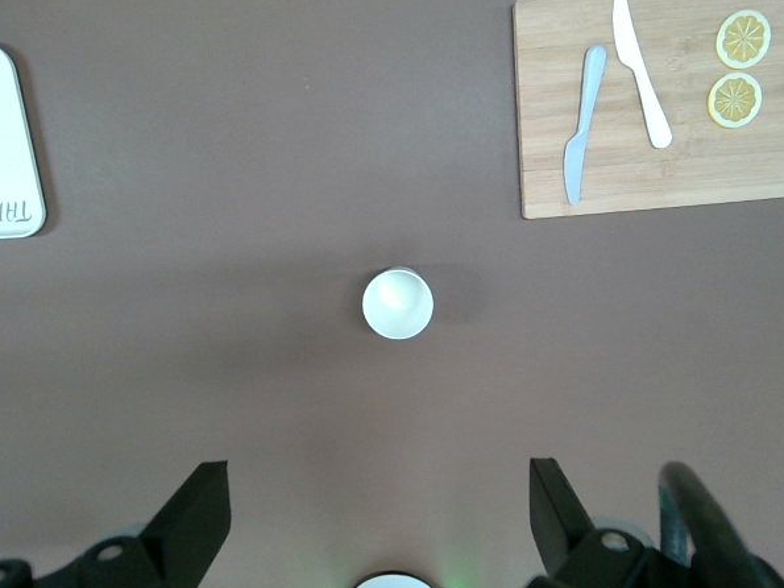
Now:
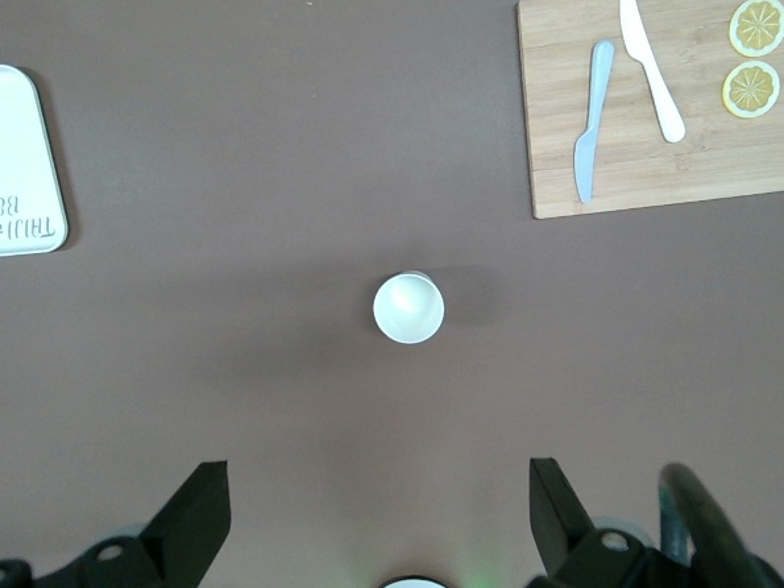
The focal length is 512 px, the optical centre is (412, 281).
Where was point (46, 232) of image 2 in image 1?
[22, 217]
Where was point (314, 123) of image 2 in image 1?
[306, 115]
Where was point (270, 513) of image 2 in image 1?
[250, 508]
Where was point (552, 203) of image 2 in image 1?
[541, 204]
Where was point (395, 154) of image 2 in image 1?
[387, 150]
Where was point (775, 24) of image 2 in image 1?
[759, 38]
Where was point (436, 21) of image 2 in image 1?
[432, 18]
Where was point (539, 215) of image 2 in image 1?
[528, 215]
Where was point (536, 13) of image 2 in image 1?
[532, 15]
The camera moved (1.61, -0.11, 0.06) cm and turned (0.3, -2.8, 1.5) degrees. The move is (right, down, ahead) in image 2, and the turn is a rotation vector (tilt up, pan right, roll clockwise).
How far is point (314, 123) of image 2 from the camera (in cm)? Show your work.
Match in image 1: (306, 115)
Lens distortion: small
Without the rotation = (306, 115) rotated by (-0.3, 2.8, -1.5) degrees = (328, 122)
Parallax in x = 328 - 314 = 14 px
Pixels from centre = 328 - 412 = -84 px
Depth = (focal length * move right - pixels from centre * move ahead) / parallax = (512 * 1.61 - (-84) * 0.06) / 14 = (824.32 - (-5.04)) / 14 = 829.36 / 14 = 59.2 cm
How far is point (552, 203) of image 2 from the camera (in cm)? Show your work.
Match in image 1: (541, 204)
Lens distortion: small
Without the rotation = (541, 204) rotated by (-0.3, 2.8, -1.5) degrees = (566, 202)
Parallax in x = 566 - 552 = 14 px
Pixels from centre = 566 - 412 = 154 px
Depth = (focal length * move right - pixels from centre * move ahead) / parallax = (512 * 1.61 - 154 * 0.06) / 14 = (824.32 - 9.24) / 14 = 815.08 / 14 = 58.2 cm
